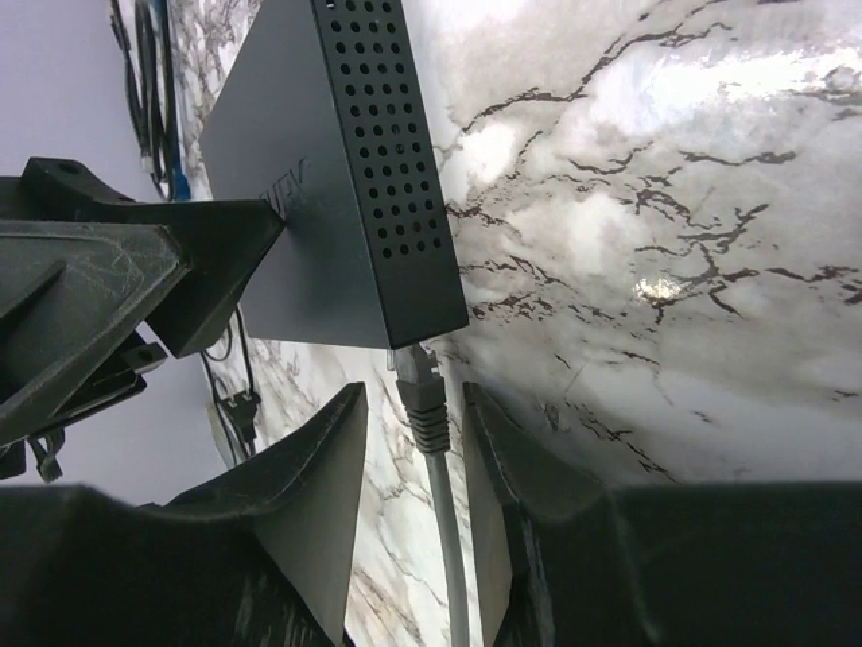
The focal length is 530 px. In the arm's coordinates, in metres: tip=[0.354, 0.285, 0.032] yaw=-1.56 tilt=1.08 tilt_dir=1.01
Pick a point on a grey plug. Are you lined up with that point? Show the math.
Grey plug: at (423, 399)
Where the gripper would land if lowered straight down: (413, 396)
Offset right in the picture ≈ 0.005 m
Offset up in the picture ≈ 0.001 m
Picture right, in the arm's axes = (cos(yaw), sin(yaw)) = (cos(-1.56), sin(-1.56)) = (0.011, -1.000)
Picture up, in the arm's axes = (-sin(yaw), cos(yaw)) = (1.000, 0.011)
Move = offset right × picture right + offset up × picture up = 0.005 × (0.011, -1.000) + 0.001 × (1.000, 0.011) = (0.001, -0.005) m
Goal = tip + move = (0.354, 0.285) + (0.001, -0.005) = (0.355, 0.280) m
Length of the move = √(0.001² + (-0.005)²) = 0.005 m
Lined up (within 0.02 m)? 0.005 < 0.02, so yes
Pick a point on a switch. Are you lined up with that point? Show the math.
Switch: at (318, 174)
Where the gripper would land if lowered straight down: (413, 396)
Offset right in the picture ≈ -0.026 m
Offset up in the picture ≈ 0.059 m
Picture right, in the arm's axes = (cos(yaw), sin(yaw)) = (cos(-1.56), sin(-1.56)) = (0.011, -1.000)
Picture up, in the arm's axes = (-sin(yaw), cos(yaw)) = (1.000, 0.011)
Move = offset right × picture right + offset up × picture up = -0.026 × (0.011, -1.000) + 0.059 × (1.000, 0.011) = (0.059, 0.027) m
Goal = tip + move = (0.354, 0.285) + (0.059, 0.027) = (0.413, 0.312) m
Length of the move = √(0.059² + 0.027²) = 0.065 m
Lined up (within 0.02 m)? 0.065 ≥ 0.02, so no
